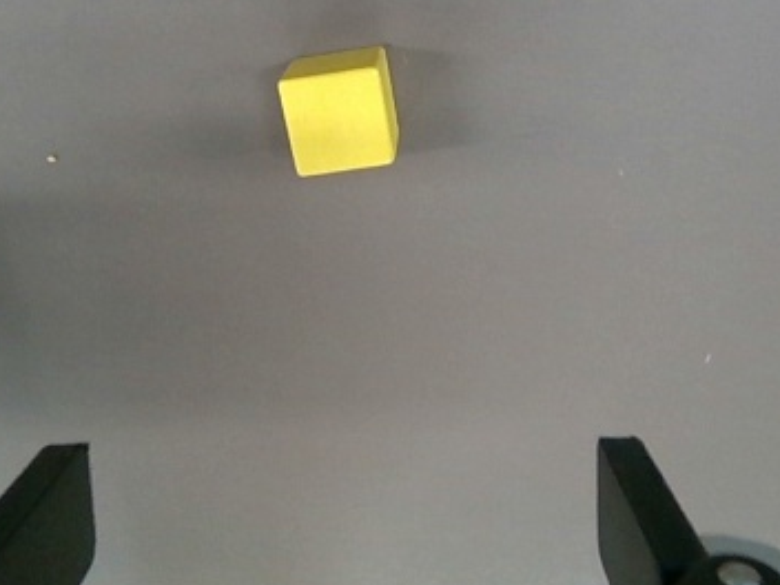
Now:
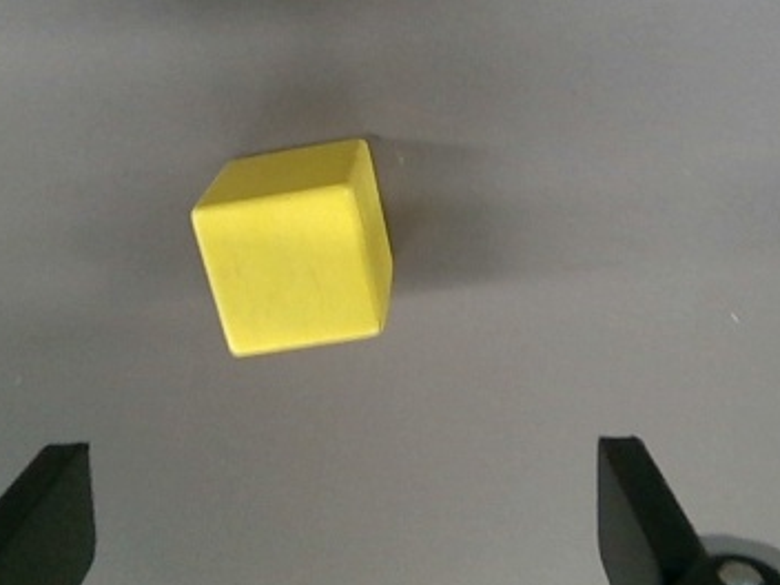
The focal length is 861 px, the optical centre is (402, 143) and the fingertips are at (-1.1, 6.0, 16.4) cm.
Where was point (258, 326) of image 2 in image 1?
[316, 157]
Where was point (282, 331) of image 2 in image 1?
[331, 161]
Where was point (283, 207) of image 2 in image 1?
[334, 81]
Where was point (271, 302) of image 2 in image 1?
[325, 142]
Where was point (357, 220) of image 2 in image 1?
[380, 91]
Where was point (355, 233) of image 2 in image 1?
[379, 99]
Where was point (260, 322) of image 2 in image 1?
[317, 154]
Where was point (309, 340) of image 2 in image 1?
[348, 166]
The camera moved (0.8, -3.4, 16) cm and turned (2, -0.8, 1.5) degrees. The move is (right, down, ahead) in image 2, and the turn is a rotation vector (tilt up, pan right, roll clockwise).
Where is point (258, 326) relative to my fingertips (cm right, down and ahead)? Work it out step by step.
Match in image 1: (316, 157)
Lens distortion: small
Corrected for the turn = (316, 157) rotated by (-2, 0.8, -1.5) degrees = (329, 189)
Disparity in y = 189 - 326 = -137 px
Pixels from centre = 189 - 143 = 46 px
Depth = (focal length × move down - pixels from centre × move ahead) / disparity = (861 × (-3.4) - 46 × 16) / (-137) = (-2927.4 - 736) / (-137) = -3663.4 / (-137) = 26.7 cm
Right of the camera = (x - centre x) × depth / focal length = (258 - 402) × 26.7 / 861 = -4.5 cm
Down from the camera = (y - centre y) × depth / focal length = (326 - 143) × 26.7 / 861 = 5.7 cm
From the fingertips = (right, down, depth) - fingertips = (-4.5, 5.7, 26.7) - (-1.1, 6.0, 16.4) = (-3.4, -0.3, 10.3) cm
Between the fingers? no
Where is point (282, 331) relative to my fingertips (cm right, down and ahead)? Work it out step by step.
Match in image 1: (331, 161)
Lens distortion: small
Corrected for the turn = (331, 161) rotated by (-2, 0.8, -1.5) degrees = (344, 193)
Disparity in y = 193 - 331 = -138 px
Pixels from centre = 193 - 143 = 50 px
Depth = (focal length × move down - pixels from centre × move ahead) / disparity = (861 × (-3.4) - 50 × 16) / (-138) = (-2927.4 - 800) / (-138) = -3727.4 / (-138) = 27.0 cm
Right of the camera = (x - centre x) × depth / focal length = (282 - 402) × 27.0 / 861 = -3.8 cm
Down from the camera = (y - centre y) × depth / focal length = (331 - 143) × 27.0 / 861 = 5.9 cm
From the fingertips = (right, down, depth) - fingertips = (-3.8, 5.9, 27.0) - (-1.1, 6.0, 16.4) = (-2.7, -0.1, 10.6) cm
Between the fingers? no
